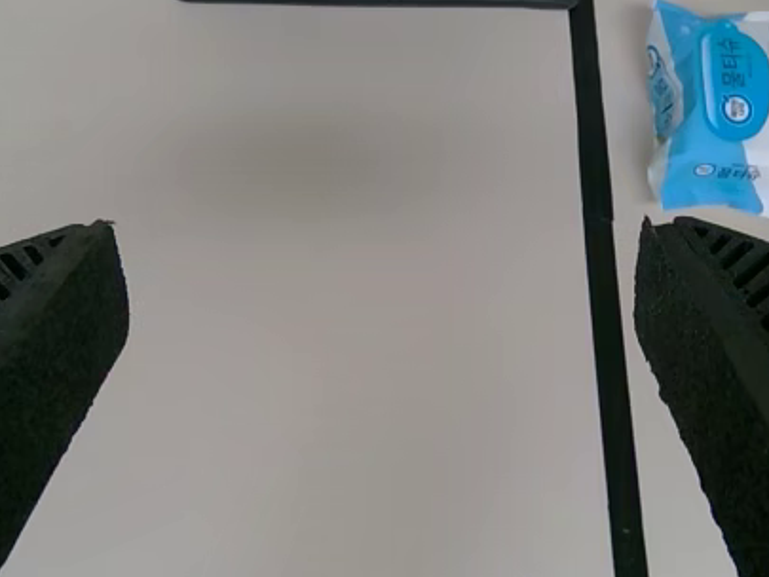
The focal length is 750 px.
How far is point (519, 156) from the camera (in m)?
0.492
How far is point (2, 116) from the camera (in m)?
0.501
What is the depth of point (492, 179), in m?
0.485
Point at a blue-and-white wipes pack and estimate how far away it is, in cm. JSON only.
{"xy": [726, 150], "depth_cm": 44.0}
